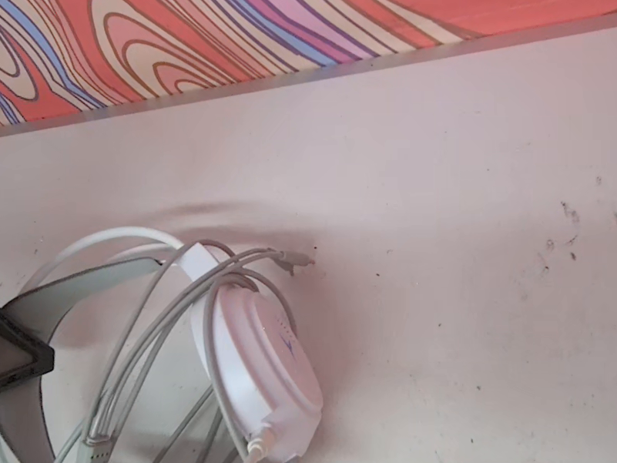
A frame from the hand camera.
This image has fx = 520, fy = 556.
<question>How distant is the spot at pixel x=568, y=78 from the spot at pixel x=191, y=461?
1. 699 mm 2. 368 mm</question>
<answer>2. 368 mm</answer>
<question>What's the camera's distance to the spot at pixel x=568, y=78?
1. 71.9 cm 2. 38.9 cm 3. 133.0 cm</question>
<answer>2. 38.9 cm</answer>
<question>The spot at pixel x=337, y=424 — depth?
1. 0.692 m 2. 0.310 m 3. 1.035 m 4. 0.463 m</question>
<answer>2. 0.310 m</answer>
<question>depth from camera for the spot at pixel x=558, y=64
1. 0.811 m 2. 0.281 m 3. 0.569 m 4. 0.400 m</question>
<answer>4. 0.400 m</answer>
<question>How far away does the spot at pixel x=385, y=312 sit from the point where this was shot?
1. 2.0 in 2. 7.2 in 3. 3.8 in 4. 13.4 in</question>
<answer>4. 13.4 in</answer>
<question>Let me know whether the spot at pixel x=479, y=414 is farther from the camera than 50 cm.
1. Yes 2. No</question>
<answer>2. No</answer>
